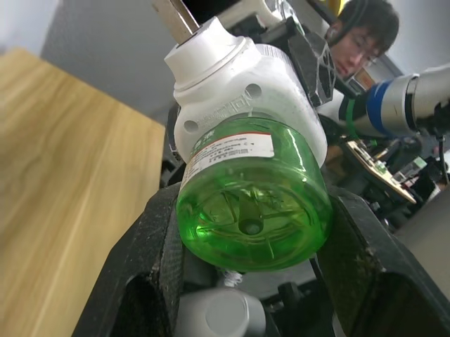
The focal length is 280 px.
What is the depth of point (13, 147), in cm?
31.2
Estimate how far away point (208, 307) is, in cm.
36.2
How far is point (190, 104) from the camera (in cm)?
9.6
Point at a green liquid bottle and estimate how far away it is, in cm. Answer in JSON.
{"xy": [254, 206], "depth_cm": 7.2}
